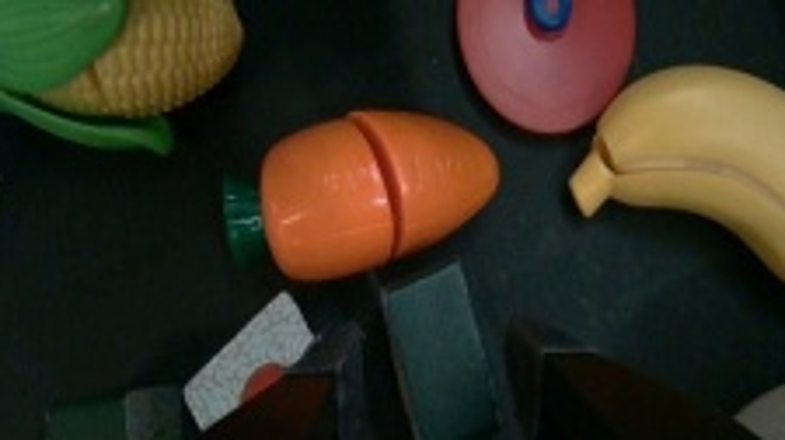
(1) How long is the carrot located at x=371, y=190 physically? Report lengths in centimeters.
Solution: Around 6.8 centimeters
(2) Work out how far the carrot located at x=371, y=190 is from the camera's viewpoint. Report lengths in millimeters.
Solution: Around 153 millimeters
